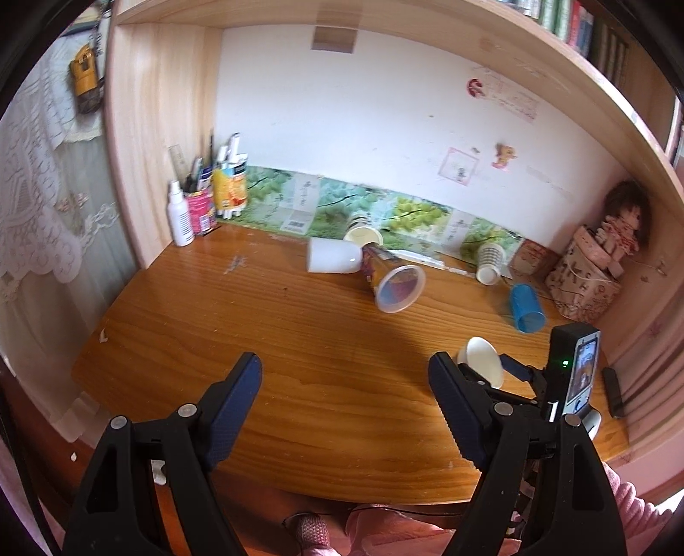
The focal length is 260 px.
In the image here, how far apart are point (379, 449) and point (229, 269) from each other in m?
0.37

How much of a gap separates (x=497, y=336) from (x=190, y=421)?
0.50 meters

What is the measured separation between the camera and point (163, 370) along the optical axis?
11.02 inches

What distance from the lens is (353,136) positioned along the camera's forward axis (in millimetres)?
485

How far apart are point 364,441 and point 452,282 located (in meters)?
0.37

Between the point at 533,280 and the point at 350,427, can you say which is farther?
the point at 533,280

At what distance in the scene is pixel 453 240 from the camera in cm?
60.4

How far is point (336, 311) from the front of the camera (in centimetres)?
41.3

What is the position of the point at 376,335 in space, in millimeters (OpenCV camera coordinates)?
(53, 87, 392)

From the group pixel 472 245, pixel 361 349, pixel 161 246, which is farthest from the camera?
pixel 472 245

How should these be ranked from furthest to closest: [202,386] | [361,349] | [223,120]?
[223,120] → [361,349] → [202,386]

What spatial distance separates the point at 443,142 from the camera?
1.513 feet

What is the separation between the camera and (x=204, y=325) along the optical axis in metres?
0.35

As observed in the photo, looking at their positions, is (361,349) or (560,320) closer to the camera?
(361,349)

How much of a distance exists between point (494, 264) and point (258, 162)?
577 millimetres

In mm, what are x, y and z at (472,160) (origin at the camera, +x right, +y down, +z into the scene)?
(275, -250, 471)

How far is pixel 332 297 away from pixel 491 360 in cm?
26.4

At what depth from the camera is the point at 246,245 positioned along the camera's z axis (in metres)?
0.49

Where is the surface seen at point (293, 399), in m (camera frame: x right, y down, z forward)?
(-0.059, 0.149, 0.297)

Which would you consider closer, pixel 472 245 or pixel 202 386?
pixel 202 386

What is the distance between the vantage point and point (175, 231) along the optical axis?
0.44 meters

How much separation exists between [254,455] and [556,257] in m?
0.83

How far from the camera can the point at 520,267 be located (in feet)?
2.00
